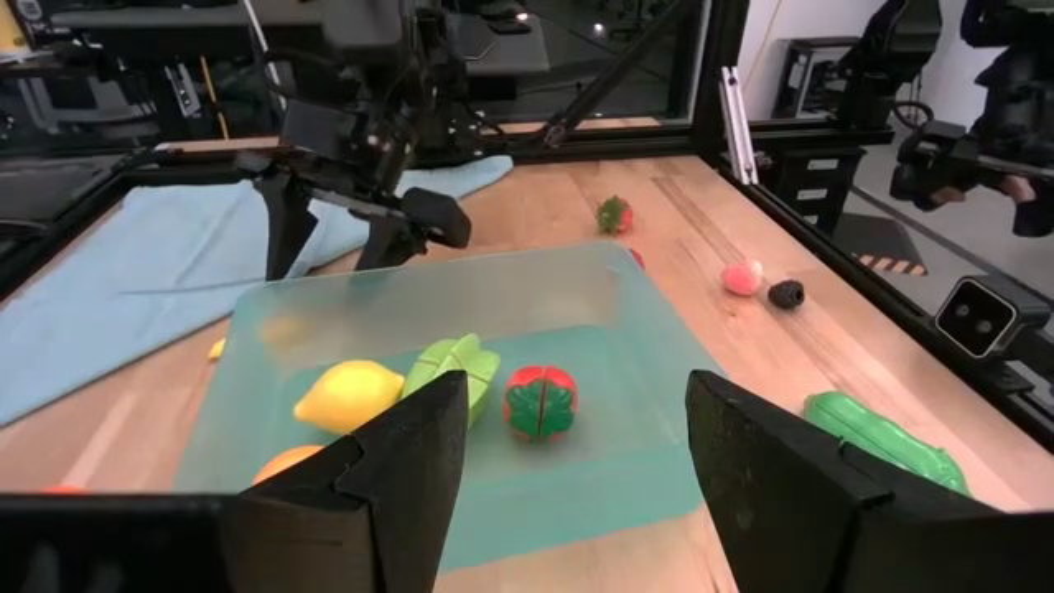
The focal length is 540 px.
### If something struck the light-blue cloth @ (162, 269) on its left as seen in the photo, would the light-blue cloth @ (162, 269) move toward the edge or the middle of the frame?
The middle

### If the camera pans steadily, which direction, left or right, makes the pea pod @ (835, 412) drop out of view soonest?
Left

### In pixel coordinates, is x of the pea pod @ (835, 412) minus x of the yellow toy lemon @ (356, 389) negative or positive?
Positive

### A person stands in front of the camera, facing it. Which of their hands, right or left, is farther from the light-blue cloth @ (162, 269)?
Left

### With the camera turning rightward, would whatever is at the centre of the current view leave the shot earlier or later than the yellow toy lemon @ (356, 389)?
Later

